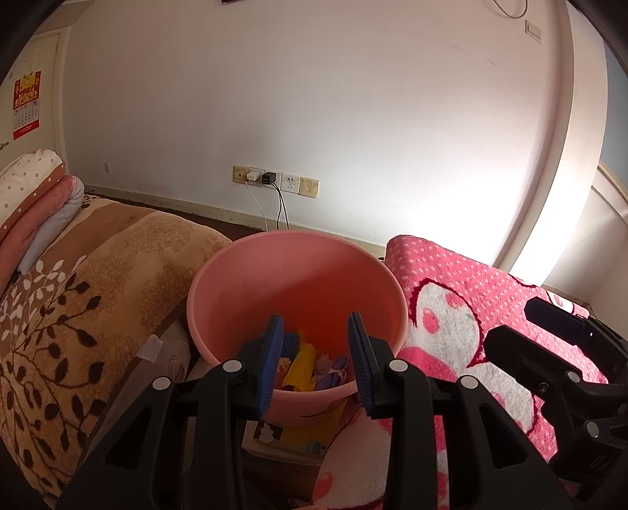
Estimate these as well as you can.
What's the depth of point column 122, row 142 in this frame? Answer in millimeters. ~1126 mm
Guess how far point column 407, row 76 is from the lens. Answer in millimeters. ~661 mm
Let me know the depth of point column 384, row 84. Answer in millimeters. ~708 mm
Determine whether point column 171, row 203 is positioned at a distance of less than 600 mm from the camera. no
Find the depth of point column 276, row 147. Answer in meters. ~0.972 m
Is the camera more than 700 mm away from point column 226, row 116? yes
